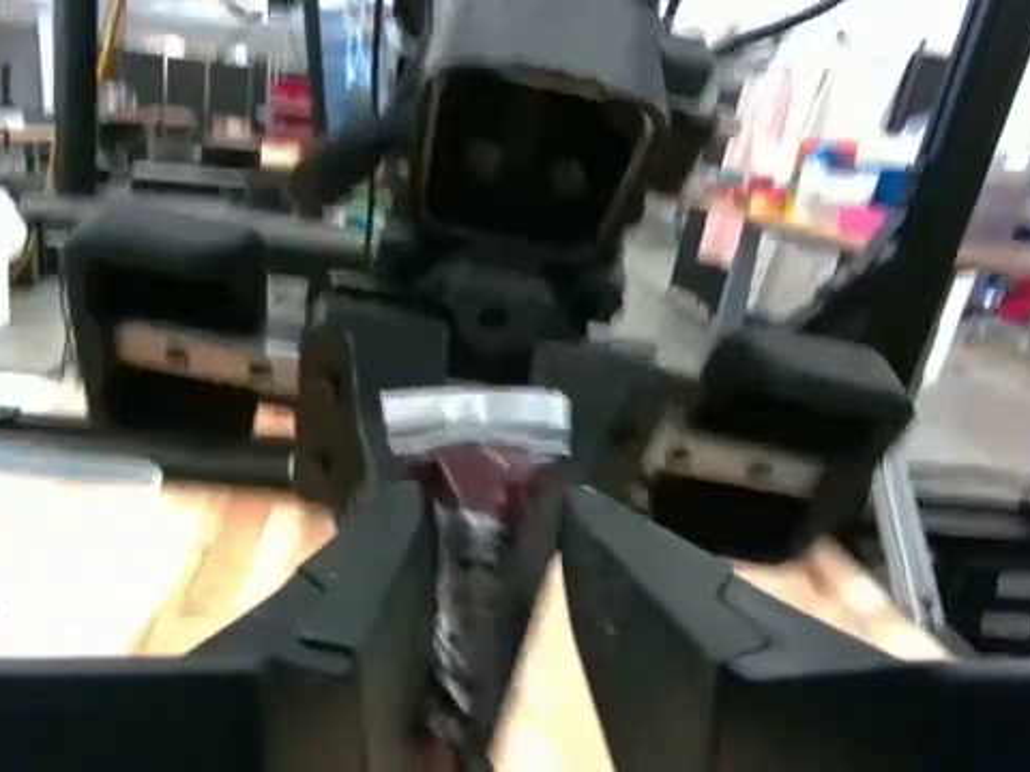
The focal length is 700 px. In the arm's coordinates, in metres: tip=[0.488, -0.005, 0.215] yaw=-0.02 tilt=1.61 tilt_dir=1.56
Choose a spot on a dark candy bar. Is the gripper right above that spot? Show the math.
Dark candy bar: pixel (475, 515)
Going straight down, the gripper lands at: (495, 514)
Gap right in the image: about -0.003 m
Gap up in the image: about 0.001 m
Image right, in the arm's axes = (cos(yaw), sin(yaw)) = (cos(-0.02), sin(-0.02)) = (1.000, -0.020)
Image up, in the arm's axes = (-sin(yaw), cos(yaw)) = (0.020, 1.000)
Move = gap right * image right + gap up * image up = -0.003 * (1.000, -0.020) + 0.001 * (0.020, 1.000) = (-0.003, 0.001) m
Goal = tip + move = (0.488, -0.005) + (-0.003, 0.001) = (0.485, -0.004) m
Length of the move = sqrt((-0.003)^2 + 0.001^2) = 0.003 m
Lined up (within 0.02 m)? 0.003 < 0.02, so yes
